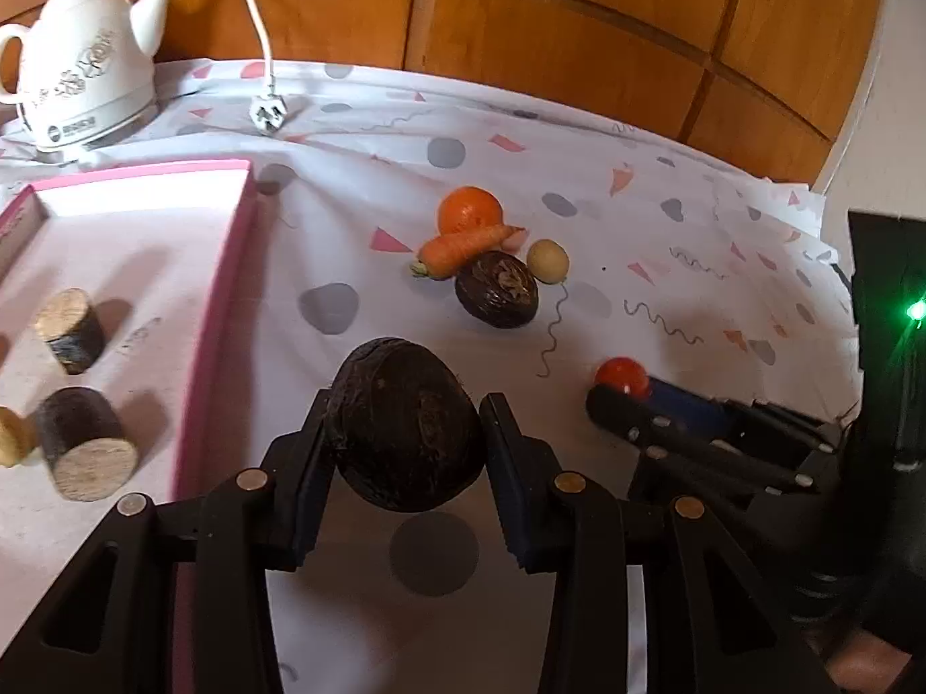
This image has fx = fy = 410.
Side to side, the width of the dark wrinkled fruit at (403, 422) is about 0.039 meters.
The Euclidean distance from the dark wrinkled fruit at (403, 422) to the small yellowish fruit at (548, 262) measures 0.166 meters.
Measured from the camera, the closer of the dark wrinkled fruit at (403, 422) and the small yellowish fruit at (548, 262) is the dark wrinkled fruit.
